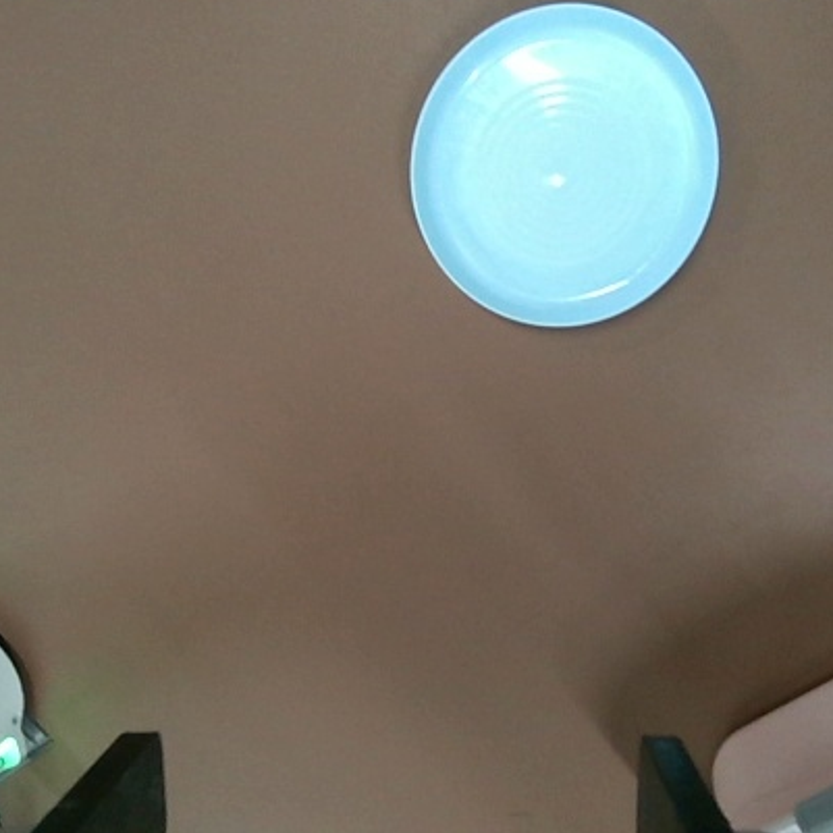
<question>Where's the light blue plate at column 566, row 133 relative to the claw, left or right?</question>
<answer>right</answer>
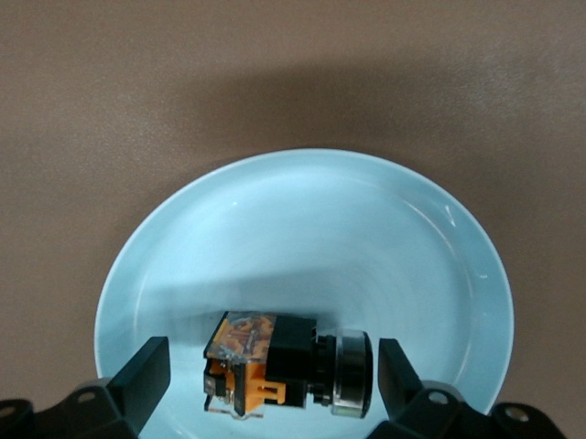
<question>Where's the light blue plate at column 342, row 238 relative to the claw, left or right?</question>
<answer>right</answer>
